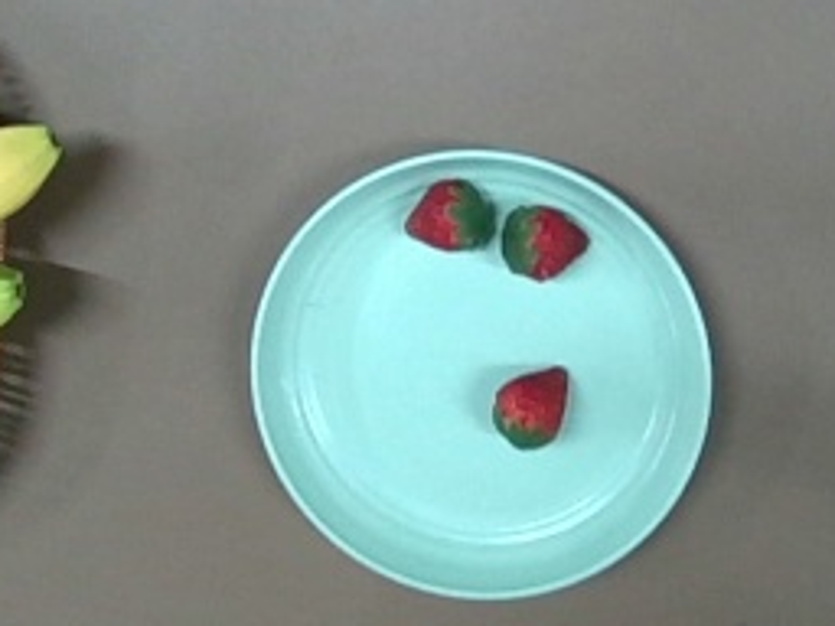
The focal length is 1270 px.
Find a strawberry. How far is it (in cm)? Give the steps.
Location: (451, 216)
Edge pixels: (421, 200), (491, 235)
Apparent size = sqrt((491 - 421)^2 + (235 - 200)^2) = 78 px
Real size: about 3.4 cm
Depth = focal length * real size / apparent size = 1270 * 3.4 / 78 = 55.4 cm
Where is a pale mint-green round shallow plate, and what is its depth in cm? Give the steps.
Location: (386, 337)
Edge pixels: (252, 374), (709, 374)
Apparent size = 709 - 252 = 457 px
Real size: about 19.8 cm
Depth = focal length * real size / apparent size = 1270 * 19.8 / 457 = 55.0 cm
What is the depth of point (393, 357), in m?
0.570
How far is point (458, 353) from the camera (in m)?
0.566
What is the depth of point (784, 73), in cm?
53.2
